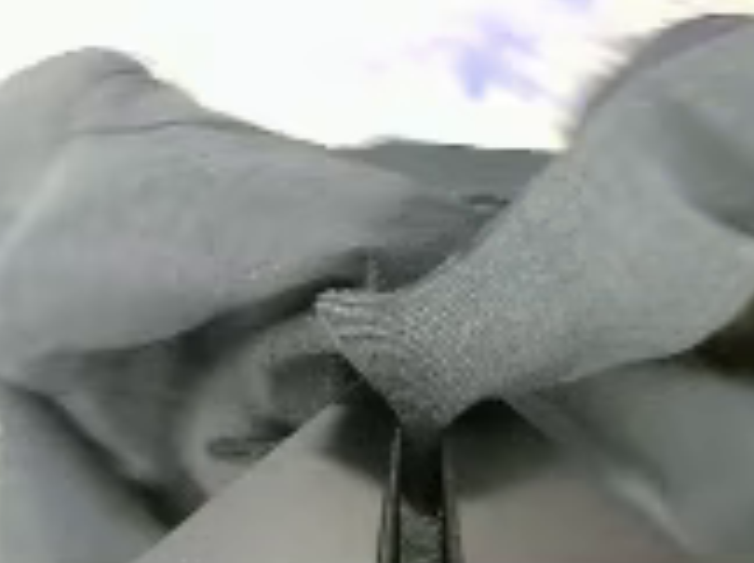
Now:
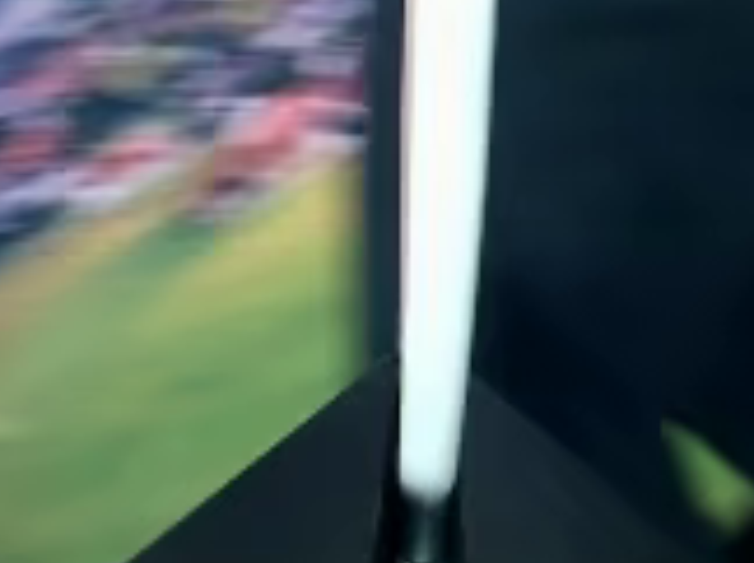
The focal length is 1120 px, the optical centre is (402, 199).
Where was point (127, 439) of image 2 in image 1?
out of view
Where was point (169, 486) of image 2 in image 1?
out of view
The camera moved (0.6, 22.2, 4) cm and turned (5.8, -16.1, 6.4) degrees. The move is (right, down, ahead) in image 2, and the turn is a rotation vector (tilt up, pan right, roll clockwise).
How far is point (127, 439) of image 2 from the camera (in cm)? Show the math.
Same point in image 1: out of view, so can't triangulate
Depth ≈ 41.0 cm
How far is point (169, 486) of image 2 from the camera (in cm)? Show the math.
Same point in image 1: out of view, so can't triangulate
Depth ≈ 40.5 cm
